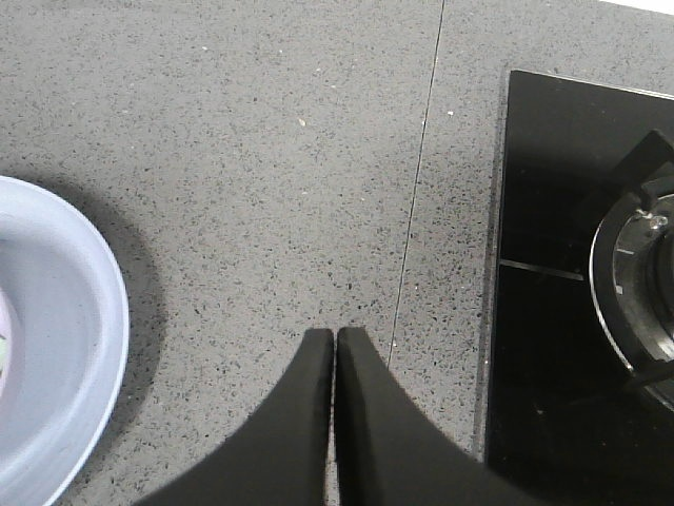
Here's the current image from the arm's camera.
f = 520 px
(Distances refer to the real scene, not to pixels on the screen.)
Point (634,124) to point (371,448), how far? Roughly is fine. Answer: 42 centimetres
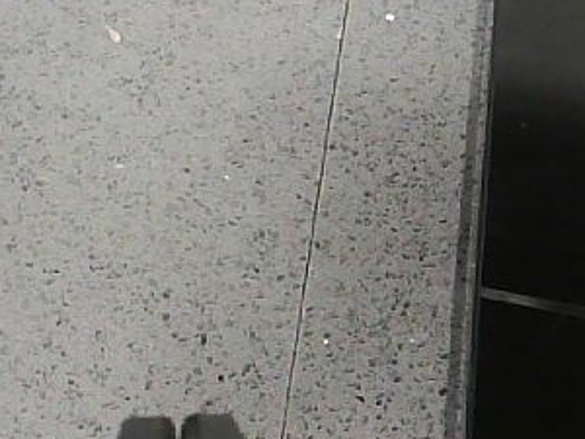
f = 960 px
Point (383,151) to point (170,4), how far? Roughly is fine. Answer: 11 centimetres
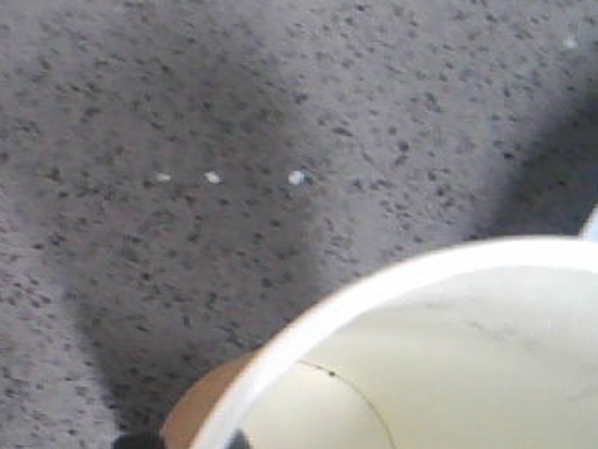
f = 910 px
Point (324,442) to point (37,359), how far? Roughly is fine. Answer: 8 centimetres
